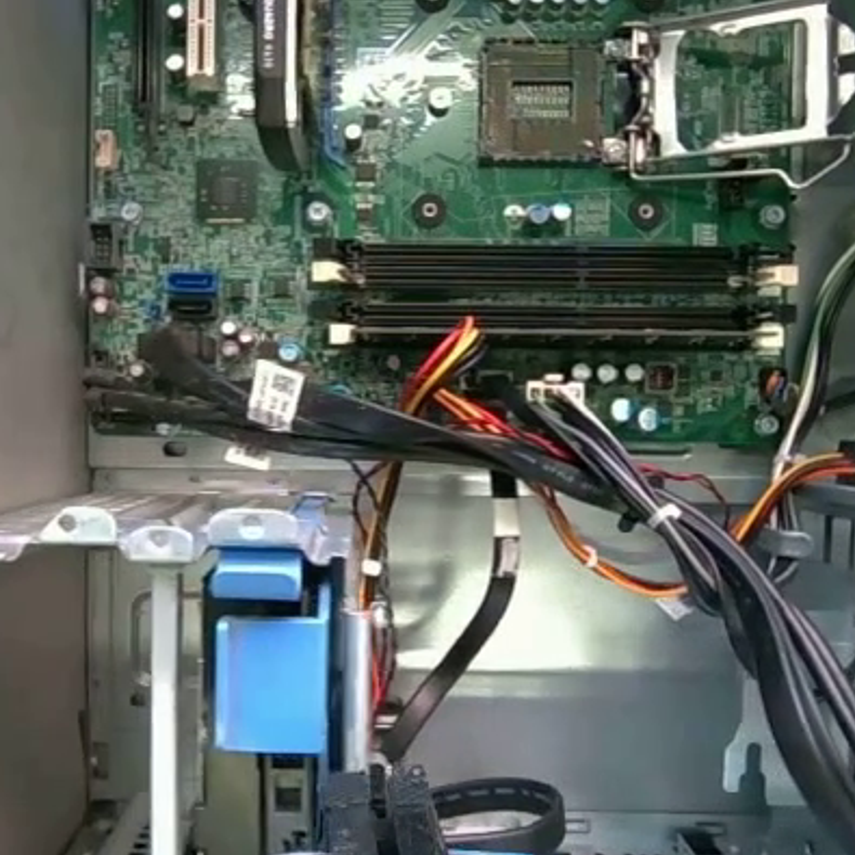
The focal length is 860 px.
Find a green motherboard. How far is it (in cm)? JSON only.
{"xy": [466, 94], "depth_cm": 29.8}
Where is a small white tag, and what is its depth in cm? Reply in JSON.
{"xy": [273, 397], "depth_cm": 23.2}
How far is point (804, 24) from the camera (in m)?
0.273
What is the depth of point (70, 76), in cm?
28.7
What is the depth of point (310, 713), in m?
0.167
